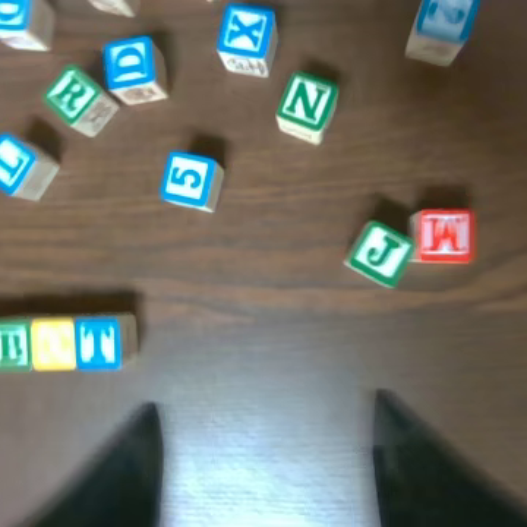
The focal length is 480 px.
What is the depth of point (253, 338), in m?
0.318
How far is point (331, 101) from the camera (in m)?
0.281
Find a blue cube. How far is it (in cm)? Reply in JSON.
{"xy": [249, 24], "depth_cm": 28.8}
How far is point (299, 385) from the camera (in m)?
0.314
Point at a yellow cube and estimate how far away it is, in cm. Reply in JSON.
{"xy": [50, 330], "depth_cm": 30.3}
